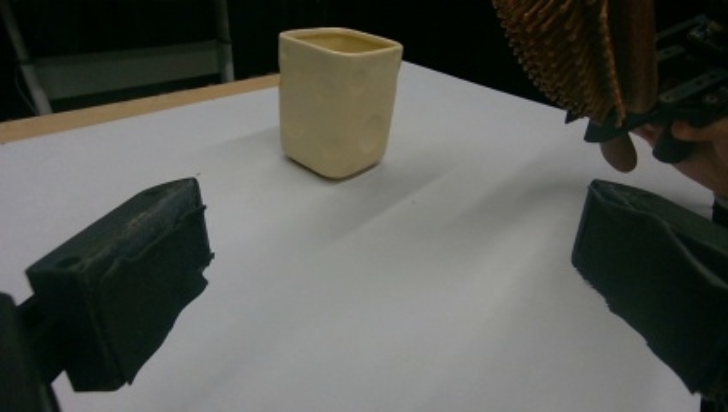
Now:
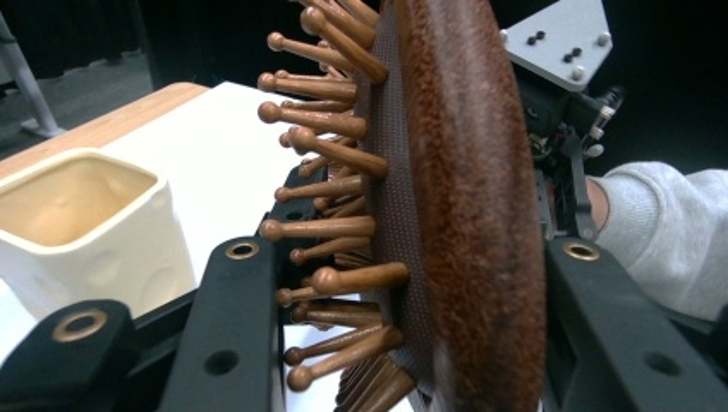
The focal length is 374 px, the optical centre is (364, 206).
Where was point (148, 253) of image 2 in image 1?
[376, 95]
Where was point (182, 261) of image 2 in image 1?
[387, 123]
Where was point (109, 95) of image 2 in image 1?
hidden
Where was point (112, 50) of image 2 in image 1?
hidden
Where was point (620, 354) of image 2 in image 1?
on the gripper
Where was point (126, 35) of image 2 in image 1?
hidden
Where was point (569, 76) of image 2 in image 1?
out of view
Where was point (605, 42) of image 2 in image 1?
out of view
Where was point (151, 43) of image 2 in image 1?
hidden
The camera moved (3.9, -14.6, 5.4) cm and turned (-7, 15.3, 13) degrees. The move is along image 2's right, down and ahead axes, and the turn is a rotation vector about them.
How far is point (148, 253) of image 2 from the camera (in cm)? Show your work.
In image 1: (376, 95)
Lens distortion: small
Without the rotation = (376, 95) rotated by (7, -15.3, -13) degrees = (240, 50)
Shift in y = 50 - 253 = -203 px
Pixels from centre = 50 - 206 = -156 px
Depth = (focal length · move down - pixels from centre · move ahead) / shift = (374 · (-14.6) - (-156) · 5.4) / (-203) = (-5460.4 - (-842.4)) / (-203) = -4618 / (-203) = 22.7 cm
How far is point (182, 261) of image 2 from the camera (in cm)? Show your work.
In image 1: (387, 123)
Lens distortion: small
Without the rotation = (387, 123) rotated by (7, -15.3, -13) degrees = (259, 79)
Shift in y = 79 - 261 = -182 px
Pixels from centre = 79 - 206 = -127 px
Depth = (focal length · move down - pixels from centre · move ahead) / shift = (374 · (-14.6) - (-127) · 5.4) / (-182) = (-5460.4 - (-685.8)) / (-182) = -4774.6 / (-182) = 26.2 cm
